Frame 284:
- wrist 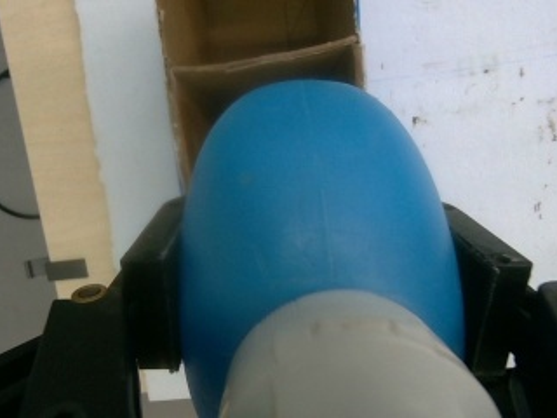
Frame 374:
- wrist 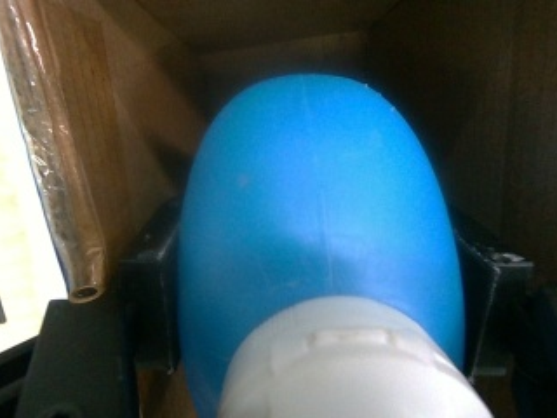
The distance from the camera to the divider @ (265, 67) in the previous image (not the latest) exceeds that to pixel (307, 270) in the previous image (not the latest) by 12.9 centimeters.
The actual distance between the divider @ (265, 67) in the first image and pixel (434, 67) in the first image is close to 22.0 centimeters.
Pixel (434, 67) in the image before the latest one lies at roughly 34.8 centimeters from the camera.
